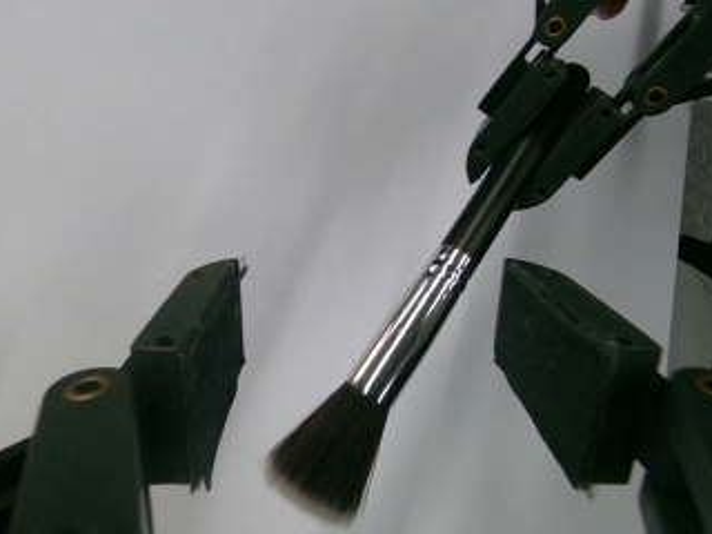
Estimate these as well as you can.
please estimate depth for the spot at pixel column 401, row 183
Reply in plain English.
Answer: The depth at the spot at pixel column 401, row 183 is 27.2 centimeters.
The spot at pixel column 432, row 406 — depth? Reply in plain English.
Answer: The z-distance from the camera to the spot at pixel column 432, row 406 is 22.3 centimeters.
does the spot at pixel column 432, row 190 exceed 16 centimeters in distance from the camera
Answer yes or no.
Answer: yes
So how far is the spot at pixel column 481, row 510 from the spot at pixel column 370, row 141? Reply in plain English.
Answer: The direct distance between the spot at pixel column 481, row 510 and the spot at pixel column 370, row 141 works out to 19.7 centimeters.
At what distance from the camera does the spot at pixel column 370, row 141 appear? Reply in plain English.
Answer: From the lens, the spot at pixel column 370, row 141 is about 28.4 centimeters away.
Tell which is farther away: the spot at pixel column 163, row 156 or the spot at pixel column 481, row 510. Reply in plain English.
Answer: Comparing how far the spot at pixel column 163, row 156 and the spot at pixel column 481, row 510 are from the camera, the farther is the spot at pixel column 163, row 156.
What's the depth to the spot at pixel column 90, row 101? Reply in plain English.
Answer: In this image, the depth of the spot at pixel column 90, row 101 is roughly 29.4 centimeters.
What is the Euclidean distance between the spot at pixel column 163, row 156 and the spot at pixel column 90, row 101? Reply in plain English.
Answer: Between the spot at pixel column 163, row 156 and the spot at pixel column 90, row 101, the distance is 7.0 centimeters.
